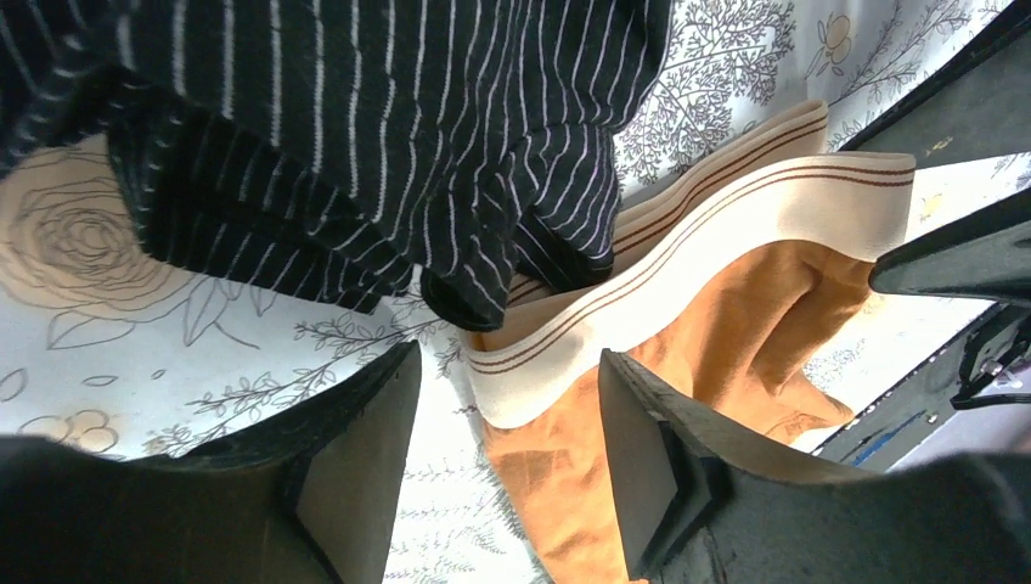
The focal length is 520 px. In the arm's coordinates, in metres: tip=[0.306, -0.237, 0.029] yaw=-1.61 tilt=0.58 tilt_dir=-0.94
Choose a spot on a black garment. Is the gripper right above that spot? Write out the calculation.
Black garment: at (353, 139)
Going straight down, the gripper lands at: (510, 363)
Gap right in the picture ≈ -0.041 m
Gap up in the picture ≈ 0.074 m
Picture right, in the arm's axes = (cos(yaw), sin(yaw)) = (cos(-1.61), sin(-1.61)) = (-0.039, -0.999)
Picture up, in the arm's axes = (-sin(yaw), cos(yaw)) = (0.999, -0.039)
Move = gap right × picture right + gap up × picture up = -0.041 × (-0.039, -0.999) + 0.074 × (0.999, -0.039) = (0.076, 0.038) m
Goal = tip + move = (0.306, -0.237) + (0.076, 0.038) = (0.382, -0.199) m
Distance to move = √(0.076² + 0.038²) = 0.085 m
Lined up (within 0.02 m)? 0.085 ≥ 0.02, so no
